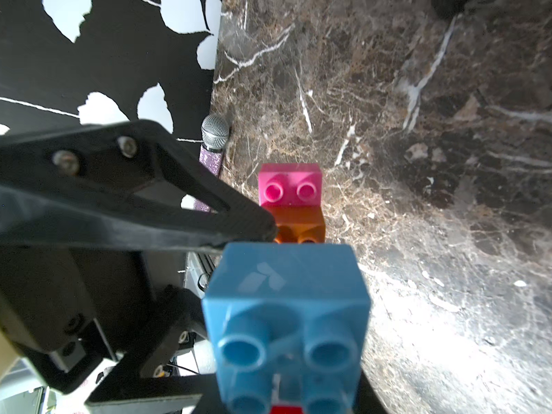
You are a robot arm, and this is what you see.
I want to know how far the microphone at (215, 131) is from the camera.
[1] 77.5 cm [2] 43.1 cm [3] 24.0 cm
=> [2] 43.1 cm
I'd like the distance from the camera to the orange brick at (301, 222).
[1] 5.6 cm [2] 3.0 cm [3] 10.3 cm [4] 18.9 cm
=> [3] 10.3 cm
Tell me the distance from the camera to point (535, 232).
[1] 12.0 cm [2] 5.5 cm
=> [1] 12.0 cm
What's the z-distance of point (486, 18) from the camera?
[1] 5.4 cm [2] 8.7 cm [3] 13.9 cm
=> [3] 13.9 cm
Is point (341, 40) nearer the camera than point (70, 95), or is it the reverse?
[1] point (341, 40) [2] point (70, 95)
=> [1] point (341, 40)
What depth does the camera see point (421, 67) at?
[1] 16.9 cm [2] 11.9 cm
=> [1] 16.9 cm
Give me the range from the camera to point (46, 367).
[1] 1.1 cm [2] 10.6 cm [3] 4.9 cm [4] 2.3 cm
=> [2] 10.6 cm
How far away does point (422, 92) sit from the point where this was shot?
[1] 3.3 cm [2] 5.7 cm [3] 9.8 cm [4] 16.9 cm
=> [4] 16.9 cm
